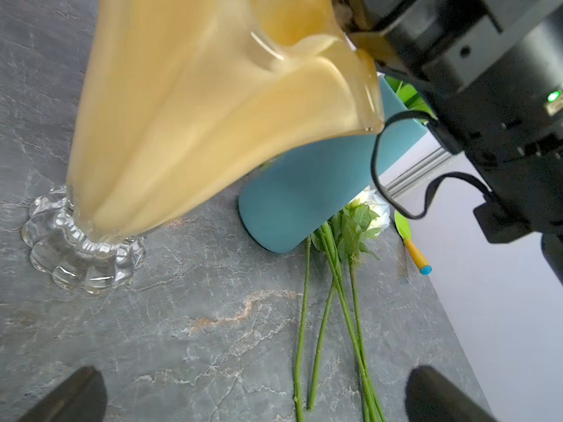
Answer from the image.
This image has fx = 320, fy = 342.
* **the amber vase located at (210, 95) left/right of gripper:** Left
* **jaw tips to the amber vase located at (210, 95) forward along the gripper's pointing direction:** 5 cm
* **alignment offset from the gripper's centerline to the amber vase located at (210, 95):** Left by 1 cm, up by 7 cm
